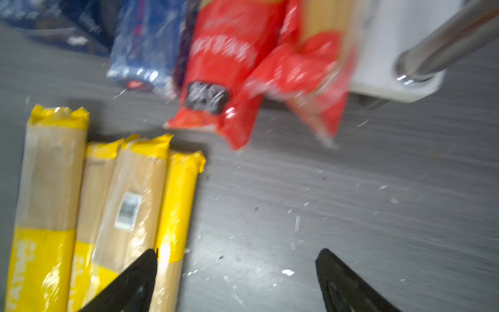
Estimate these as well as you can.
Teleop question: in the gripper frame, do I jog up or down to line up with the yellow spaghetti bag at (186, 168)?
down
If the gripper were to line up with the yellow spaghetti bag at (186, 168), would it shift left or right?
left
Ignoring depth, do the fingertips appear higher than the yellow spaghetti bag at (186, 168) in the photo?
no
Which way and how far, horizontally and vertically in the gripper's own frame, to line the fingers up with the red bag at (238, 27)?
right 0.2 cm / up 10.9 cm
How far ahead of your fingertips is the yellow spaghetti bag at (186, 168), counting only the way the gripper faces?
12.7 cm
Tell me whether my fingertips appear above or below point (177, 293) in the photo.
above
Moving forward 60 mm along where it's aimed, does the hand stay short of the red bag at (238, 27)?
yes
